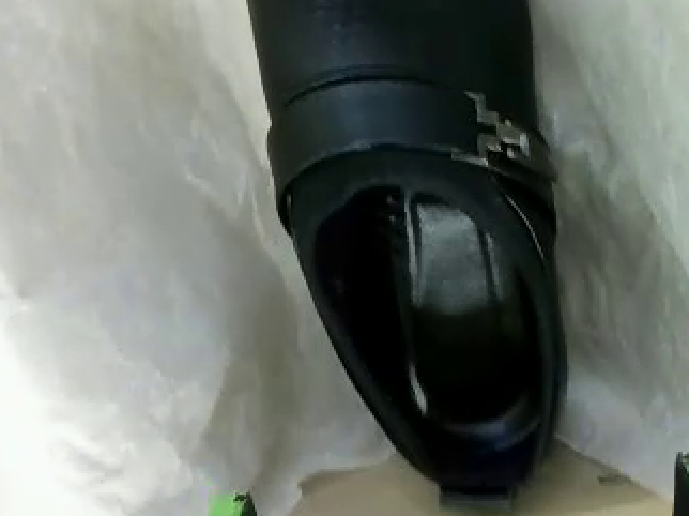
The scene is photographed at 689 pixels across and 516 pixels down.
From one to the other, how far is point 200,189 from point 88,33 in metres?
0.074

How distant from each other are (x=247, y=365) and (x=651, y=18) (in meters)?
0.189

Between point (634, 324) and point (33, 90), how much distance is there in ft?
0.696

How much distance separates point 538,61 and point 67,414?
19.4 cm

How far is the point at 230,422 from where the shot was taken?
0.275 meters

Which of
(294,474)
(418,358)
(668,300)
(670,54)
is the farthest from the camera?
(294,474)

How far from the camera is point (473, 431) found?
24.8 cm

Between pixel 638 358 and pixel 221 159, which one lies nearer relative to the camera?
pixel 638 358

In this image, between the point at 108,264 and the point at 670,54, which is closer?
the point at 670,54

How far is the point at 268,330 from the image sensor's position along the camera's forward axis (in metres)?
0.307

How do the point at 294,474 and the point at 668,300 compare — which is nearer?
the point at 668,300

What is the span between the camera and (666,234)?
207mm

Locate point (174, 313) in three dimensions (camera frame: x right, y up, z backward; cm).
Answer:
(-5.8, -1.9, -26.1)

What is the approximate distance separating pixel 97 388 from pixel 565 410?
0.164 meters

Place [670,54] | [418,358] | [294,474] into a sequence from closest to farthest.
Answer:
[670,54] → [418,358] → [294,474]

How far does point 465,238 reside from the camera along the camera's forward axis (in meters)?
0.232

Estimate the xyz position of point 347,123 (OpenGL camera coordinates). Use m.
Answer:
(0.000, 0.037, -0.211)

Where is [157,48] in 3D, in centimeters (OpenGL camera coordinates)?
(-7.3, 7.8, -28.2)

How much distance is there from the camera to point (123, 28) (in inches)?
10.41

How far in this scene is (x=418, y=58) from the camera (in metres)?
0.220

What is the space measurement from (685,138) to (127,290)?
17.3 cm

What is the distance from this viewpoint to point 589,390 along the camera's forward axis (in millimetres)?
268

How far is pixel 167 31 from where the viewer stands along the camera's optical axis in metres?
0.292
